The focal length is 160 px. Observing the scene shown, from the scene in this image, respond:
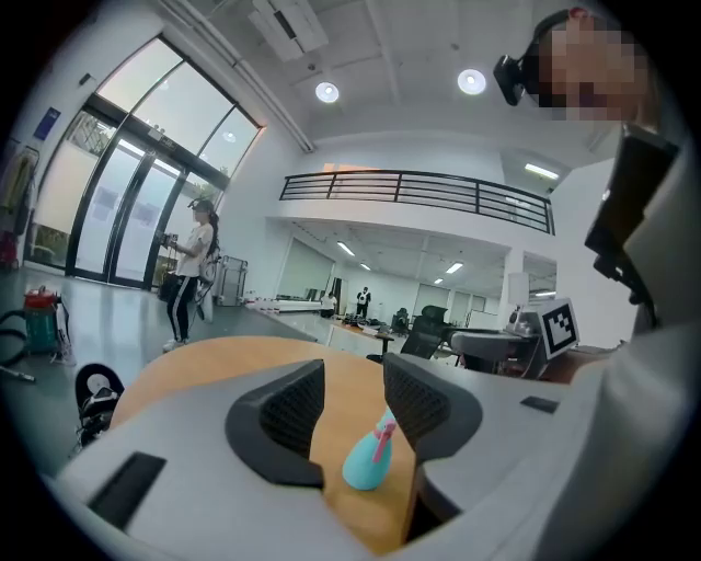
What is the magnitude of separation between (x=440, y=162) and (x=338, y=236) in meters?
3.134

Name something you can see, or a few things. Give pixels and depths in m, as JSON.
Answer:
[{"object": "railed balcony", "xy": [415, 197], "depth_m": 2.750}]

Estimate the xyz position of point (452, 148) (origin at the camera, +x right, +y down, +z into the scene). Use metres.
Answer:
(2.140, -2.757, 2.652)

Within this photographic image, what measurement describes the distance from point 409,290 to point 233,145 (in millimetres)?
6943

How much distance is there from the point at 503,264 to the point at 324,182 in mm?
4551

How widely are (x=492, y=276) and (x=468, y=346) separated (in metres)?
5.382

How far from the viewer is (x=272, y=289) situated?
446.5 cm

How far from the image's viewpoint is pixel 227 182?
108.49 inches

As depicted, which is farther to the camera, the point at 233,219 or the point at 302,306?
the point at 302,306

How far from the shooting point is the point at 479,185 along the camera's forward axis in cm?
235.3

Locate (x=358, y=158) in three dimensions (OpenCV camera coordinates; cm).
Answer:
(15.6, -279.3, 336.2)

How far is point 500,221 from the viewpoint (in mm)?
2049

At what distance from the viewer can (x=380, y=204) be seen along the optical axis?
276.0 cm

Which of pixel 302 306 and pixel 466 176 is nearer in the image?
pixel 466 176

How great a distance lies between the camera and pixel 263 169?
10.633 feet

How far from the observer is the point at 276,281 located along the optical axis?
4.582 meters

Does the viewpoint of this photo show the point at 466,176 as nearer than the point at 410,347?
No

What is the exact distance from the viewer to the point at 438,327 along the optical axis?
1486 millimetres
